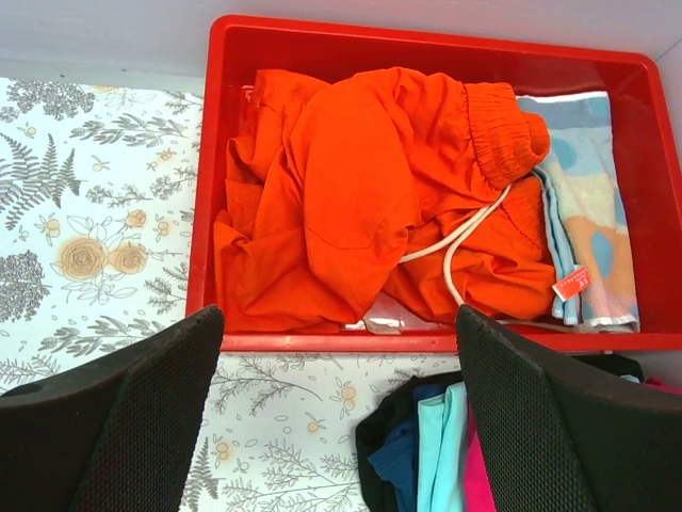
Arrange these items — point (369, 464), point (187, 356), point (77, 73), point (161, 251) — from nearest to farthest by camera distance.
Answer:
point (187, 356)
point (369, 464)
point (161, 251)
point (77, 73)

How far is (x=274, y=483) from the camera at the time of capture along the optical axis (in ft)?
1.154

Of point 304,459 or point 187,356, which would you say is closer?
point 187,356

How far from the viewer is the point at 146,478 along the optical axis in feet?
0.305

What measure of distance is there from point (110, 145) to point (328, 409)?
328mm

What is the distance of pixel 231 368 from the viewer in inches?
14.58

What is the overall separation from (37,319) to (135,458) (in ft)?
1.145

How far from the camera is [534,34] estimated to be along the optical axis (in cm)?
39.8

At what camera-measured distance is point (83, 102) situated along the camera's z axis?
1.358 feet

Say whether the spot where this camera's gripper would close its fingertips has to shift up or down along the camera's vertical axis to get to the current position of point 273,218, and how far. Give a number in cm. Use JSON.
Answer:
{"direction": "up", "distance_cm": 5.5}

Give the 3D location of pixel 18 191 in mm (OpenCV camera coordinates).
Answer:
(-300, -64, 384)

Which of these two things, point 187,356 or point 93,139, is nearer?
point 187,356

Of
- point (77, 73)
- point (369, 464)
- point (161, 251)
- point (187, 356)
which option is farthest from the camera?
point (77, 73)

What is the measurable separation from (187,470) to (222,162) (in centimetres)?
28.3

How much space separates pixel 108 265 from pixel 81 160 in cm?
10.9

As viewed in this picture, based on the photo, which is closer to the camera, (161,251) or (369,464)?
(369,464)

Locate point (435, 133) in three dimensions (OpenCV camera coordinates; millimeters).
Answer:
(89, -120, 394)

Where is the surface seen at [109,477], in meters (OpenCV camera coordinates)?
(-0.044, 0.041, 0.078)

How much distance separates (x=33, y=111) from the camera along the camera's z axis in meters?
0.405

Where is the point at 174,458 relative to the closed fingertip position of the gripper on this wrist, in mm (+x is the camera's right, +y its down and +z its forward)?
(-42, 32, -41)

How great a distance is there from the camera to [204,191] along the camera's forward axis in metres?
0.325

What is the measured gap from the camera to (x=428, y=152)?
40.2 cm

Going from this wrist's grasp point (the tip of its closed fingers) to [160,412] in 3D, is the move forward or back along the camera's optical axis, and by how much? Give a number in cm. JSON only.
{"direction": "back", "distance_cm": 5.0}

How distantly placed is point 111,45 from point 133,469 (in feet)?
1.485

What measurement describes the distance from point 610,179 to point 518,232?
0.138m

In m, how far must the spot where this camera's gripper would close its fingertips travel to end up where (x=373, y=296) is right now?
0.180

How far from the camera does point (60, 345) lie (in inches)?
14.04
